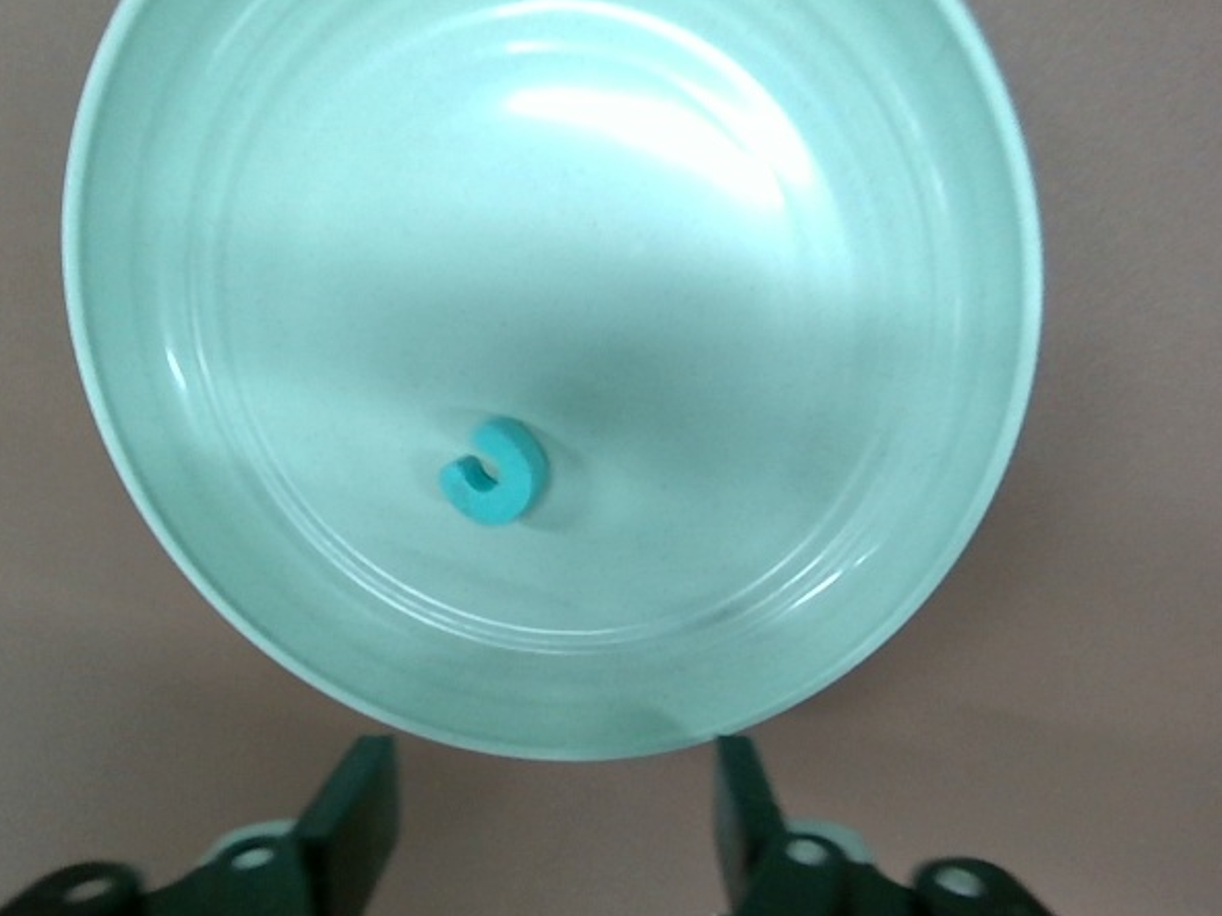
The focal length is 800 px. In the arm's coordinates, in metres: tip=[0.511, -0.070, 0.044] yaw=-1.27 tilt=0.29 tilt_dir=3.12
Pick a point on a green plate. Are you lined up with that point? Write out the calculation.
Green plate: at (249, 211)
Where the gripper would land: (573, 678)
Offset right in the picture ≈ -0.070 m
Offset up in the picture ≈ 0.109 m
Picture right, in the arm's axes = (cos(yaw), sin(yaw)) = (cos(-1.27), sin(-1.27)) = (0.296, -0.955)
Picture up, in the arm's axes = (-sin(yaw), cos(yaw)) = (0.955, 0.296)
Move = offset right × picture right + offset up × picture up = -0.070 × (0.296, -0.955) + 0.109 × (0.955, 0.296) = (0.083, 0.099) m
Target = tip + move = (0.511, -0.070) + (0.083, 0.099) = (0.594, 0.029) m
Length of the move = √(0.083² + 0.099²) = 0.129 m
Lined up (within 0.02 m)? 0.129 ≥ 0.02, so no
